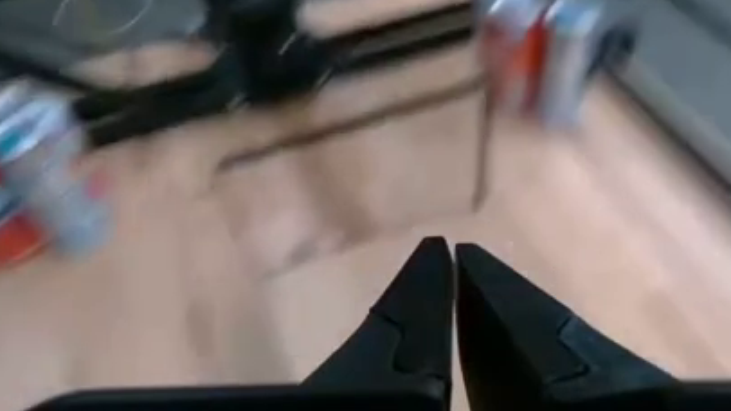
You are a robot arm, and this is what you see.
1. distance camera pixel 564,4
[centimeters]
Looks like 55.4 cm.
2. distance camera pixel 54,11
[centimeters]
Looks like 258.3 cm.
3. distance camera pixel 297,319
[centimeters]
Looks like 46.9 cm.
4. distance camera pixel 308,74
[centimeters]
Looks like 70.2 cm.
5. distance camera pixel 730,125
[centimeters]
Looks like 174.5 cm.
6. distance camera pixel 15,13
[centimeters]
Looks like 259.8 cm.
